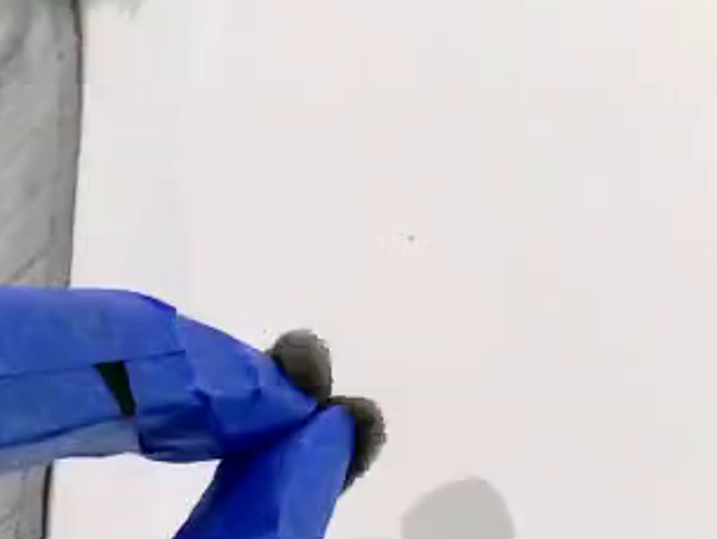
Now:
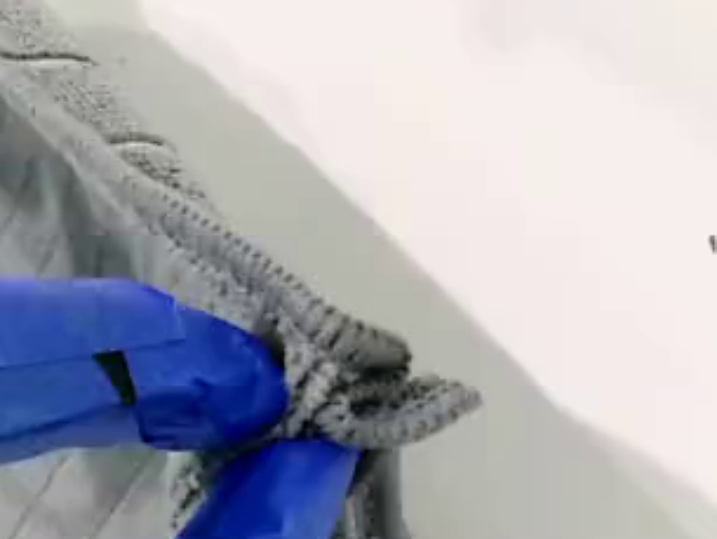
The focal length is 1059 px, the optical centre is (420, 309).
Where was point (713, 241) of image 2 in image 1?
out of view
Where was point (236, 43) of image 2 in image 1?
out of view
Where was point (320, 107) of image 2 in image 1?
out of view
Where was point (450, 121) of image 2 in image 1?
out of view
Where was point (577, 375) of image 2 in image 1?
out of view
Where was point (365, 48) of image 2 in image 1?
out of view
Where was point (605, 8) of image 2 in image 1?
out of view
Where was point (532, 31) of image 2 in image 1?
out of view
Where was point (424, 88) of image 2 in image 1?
out of view
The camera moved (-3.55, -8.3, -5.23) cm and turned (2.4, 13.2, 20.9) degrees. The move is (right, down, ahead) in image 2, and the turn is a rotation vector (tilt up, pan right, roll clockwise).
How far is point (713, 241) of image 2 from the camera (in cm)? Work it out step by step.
Same point in image 1: out of view, so can't triangulate
Depth ≈ 17.1 cm
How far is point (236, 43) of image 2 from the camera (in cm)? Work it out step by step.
Same point in image 1: out of view, so can't triangulate
Depth ≈ 24.4 cm
